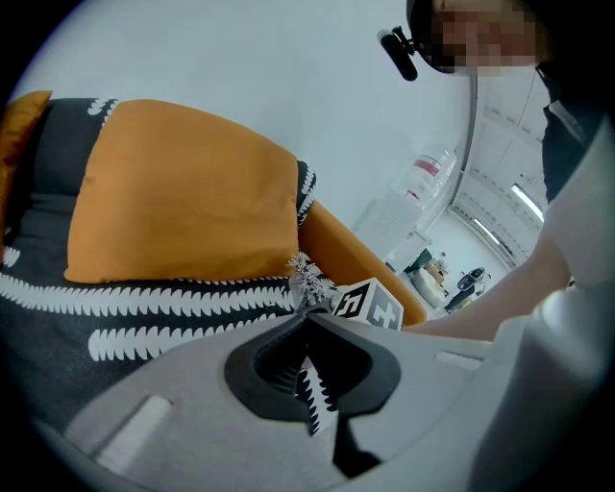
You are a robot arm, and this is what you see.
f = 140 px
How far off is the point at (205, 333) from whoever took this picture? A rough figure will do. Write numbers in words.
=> one hundred seventy-eight millimetres
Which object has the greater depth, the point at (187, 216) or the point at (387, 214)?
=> the point at (387, 214)
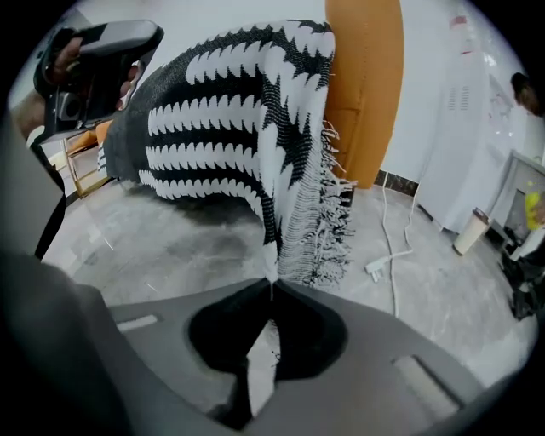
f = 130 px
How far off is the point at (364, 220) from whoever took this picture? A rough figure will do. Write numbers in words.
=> three hundred fifty-two millimetres
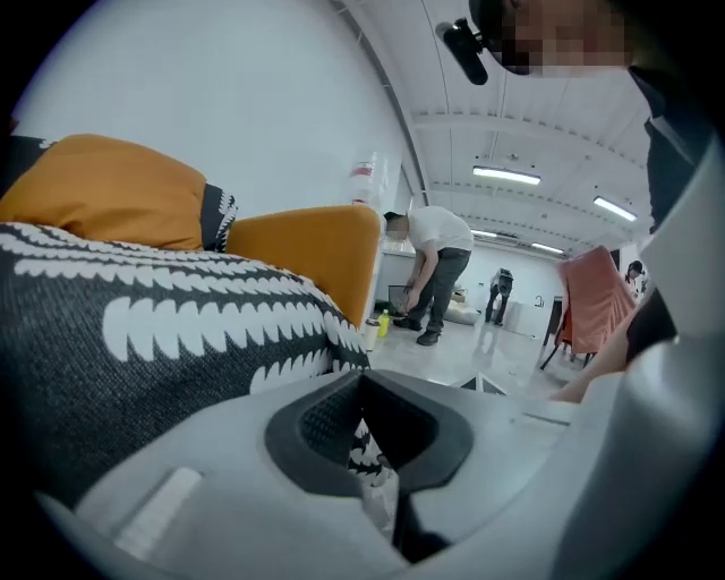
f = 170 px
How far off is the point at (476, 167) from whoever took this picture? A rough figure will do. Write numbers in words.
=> two thousand one hundred ninety-four millimetres
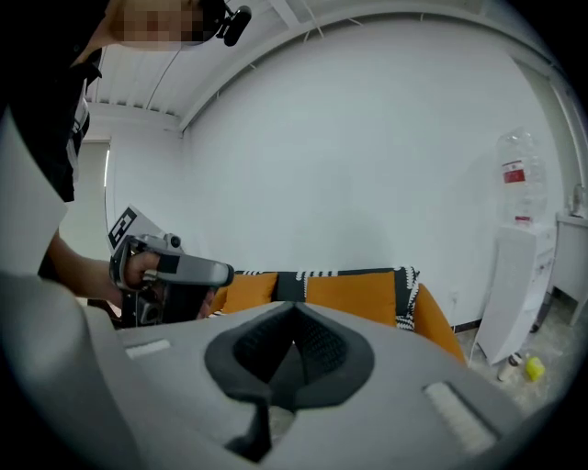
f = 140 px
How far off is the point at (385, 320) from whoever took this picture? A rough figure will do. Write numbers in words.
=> five hundred thirty-one millimetres
